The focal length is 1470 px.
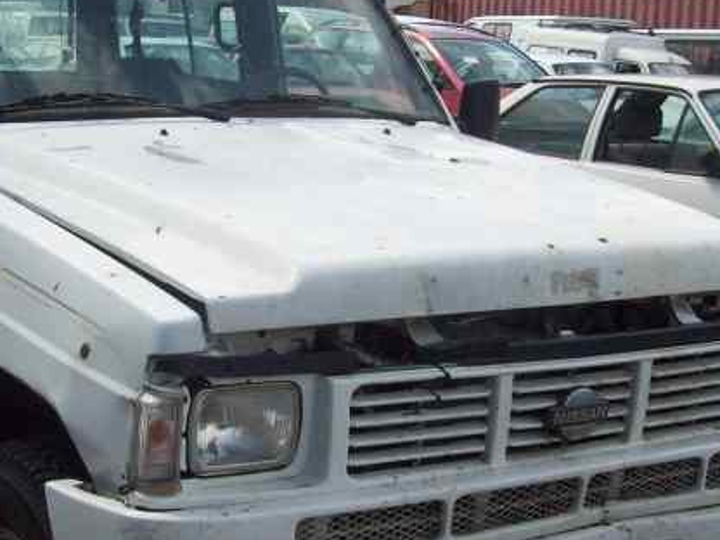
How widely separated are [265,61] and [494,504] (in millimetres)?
1955

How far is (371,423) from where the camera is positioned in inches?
109

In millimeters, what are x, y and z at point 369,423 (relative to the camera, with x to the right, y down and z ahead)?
(18, 288, 2762)

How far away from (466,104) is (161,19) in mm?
1125

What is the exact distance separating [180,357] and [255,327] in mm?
148

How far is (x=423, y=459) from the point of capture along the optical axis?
2.83 meters

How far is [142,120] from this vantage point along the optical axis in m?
4.02

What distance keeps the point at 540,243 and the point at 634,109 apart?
228 inches

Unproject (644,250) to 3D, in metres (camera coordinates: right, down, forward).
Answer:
(0.60, -0.04, 3.17)

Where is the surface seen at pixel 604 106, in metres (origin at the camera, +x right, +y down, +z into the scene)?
(1.43, -0.95, 8.76)

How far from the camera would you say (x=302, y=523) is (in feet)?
8.78

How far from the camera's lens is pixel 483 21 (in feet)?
66.2

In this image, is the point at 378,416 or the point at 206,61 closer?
the point at 378,416

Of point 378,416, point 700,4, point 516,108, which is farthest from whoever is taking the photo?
point 700,4

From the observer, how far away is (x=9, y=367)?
303 cm

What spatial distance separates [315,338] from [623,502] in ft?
2.64

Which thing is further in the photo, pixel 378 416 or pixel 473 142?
pixel 473 142

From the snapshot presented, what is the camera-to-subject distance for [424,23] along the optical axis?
14.5 m

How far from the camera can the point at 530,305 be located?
2.96 meters

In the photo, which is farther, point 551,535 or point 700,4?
point 700,4

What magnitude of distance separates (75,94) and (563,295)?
64.6 inches

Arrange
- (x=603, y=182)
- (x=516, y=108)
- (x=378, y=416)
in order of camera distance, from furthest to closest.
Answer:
(x=516, y=108), (x=603, y=182), (x=378, y=416)

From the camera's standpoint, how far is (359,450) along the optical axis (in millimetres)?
2771
